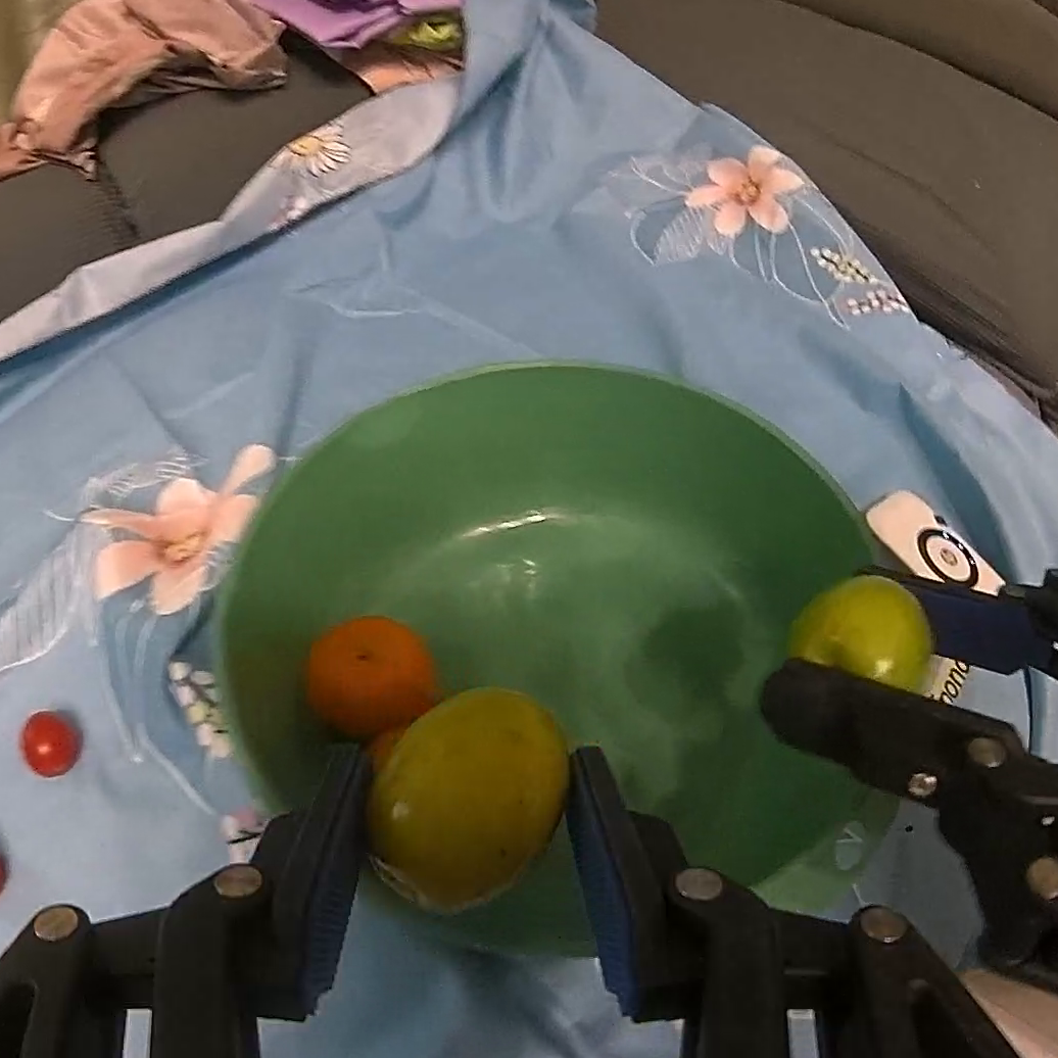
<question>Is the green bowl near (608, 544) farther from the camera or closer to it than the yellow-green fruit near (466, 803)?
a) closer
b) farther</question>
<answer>b) farther</answer>
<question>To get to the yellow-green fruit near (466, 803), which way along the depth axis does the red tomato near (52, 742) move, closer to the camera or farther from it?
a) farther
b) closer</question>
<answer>b) closer</answer>
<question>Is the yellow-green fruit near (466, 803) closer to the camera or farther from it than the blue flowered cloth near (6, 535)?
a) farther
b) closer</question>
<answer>b) closer</answer>
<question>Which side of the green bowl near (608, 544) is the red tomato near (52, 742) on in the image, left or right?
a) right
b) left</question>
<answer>b) left</answer>
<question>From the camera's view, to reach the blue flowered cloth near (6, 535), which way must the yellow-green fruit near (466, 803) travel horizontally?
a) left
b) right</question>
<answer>a) left</answer>
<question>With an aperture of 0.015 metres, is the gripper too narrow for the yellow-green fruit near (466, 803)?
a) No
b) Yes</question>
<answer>b) Yes</answer>
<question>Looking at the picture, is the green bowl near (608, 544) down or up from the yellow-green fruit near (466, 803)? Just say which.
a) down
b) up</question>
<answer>b) up</answer>
